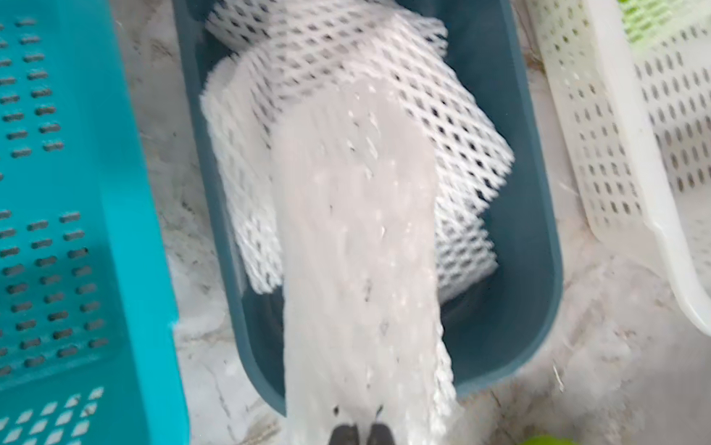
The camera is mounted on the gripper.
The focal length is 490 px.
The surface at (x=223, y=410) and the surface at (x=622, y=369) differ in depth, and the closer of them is the surface at (x=223, y=410).
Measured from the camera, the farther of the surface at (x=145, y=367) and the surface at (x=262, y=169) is the surface at (x=262, y=169).
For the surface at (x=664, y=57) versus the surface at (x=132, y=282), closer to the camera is the surface at (x=132, y=282).
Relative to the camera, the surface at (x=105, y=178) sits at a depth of 16.6 centimeters.
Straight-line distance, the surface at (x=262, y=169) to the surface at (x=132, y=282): 6.8 centimeters.
